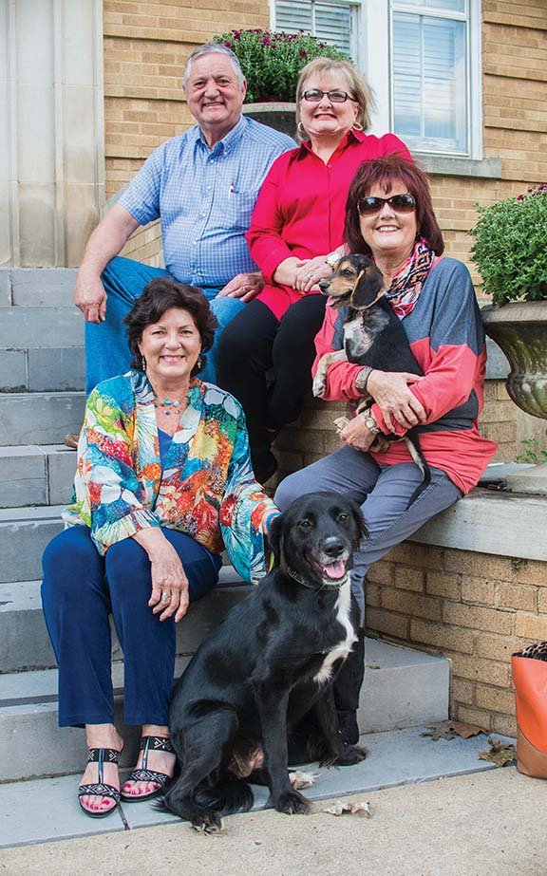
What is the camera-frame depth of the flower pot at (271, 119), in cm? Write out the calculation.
Opposite edges: (244, 105), (296, 130)
Actual size across the line of sight ≈ 33.7 cm
Apparent size = √((296 − 244)² + (130 − 105)²) = 58 px
Focal length ≈ 1000 px
Depth = focal length × actual size / apparent size = 1000 × 33.7 / 58 = 581.0 cm
